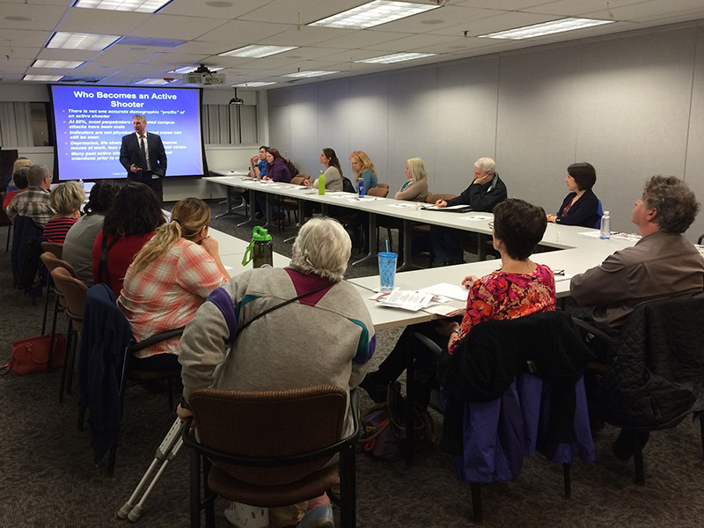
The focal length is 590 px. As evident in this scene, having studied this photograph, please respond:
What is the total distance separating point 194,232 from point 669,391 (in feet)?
7.10

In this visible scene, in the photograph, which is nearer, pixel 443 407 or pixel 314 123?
pixel 443 407

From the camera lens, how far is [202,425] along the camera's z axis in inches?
61.7

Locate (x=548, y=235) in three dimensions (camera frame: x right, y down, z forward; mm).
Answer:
(1519, -221, 4527)

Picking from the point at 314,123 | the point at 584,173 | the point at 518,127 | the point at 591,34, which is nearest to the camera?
the point at 584,173

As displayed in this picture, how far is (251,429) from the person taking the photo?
1.52 metres

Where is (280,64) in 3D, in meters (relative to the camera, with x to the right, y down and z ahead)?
(-1.10, -3.05, 8.98)

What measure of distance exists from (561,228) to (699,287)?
8.03 feet

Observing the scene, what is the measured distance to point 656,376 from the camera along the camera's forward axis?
2.25 metres

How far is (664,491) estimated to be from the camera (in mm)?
2426

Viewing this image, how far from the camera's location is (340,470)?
1745mm

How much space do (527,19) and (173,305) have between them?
465 cm

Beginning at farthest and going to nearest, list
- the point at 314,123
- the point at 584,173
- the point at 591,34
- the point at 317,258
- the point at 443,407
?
the point at 314,123
the point at 591,34
the point at 584,173
the point at 443,407
the point at 317,258

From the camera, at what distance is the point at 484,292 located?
2162 mm

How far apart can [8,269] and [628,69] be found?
7271mm

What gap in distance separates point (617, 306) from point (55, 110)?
11.6 m

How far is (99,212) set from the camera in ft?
11.6

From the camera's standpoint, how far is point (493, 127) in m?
8.34

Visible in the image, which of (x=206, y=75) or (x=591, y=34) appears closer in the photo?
(x=591, y=34)

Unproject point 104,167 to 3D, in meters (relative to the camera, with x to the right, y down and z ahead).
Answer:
(-5.02, -1.95, 11.88)

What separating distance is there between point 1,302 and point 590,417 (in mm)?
5021

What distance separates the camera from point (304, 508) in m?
2.07

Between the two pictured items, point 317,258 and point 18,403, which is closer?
point 317,258
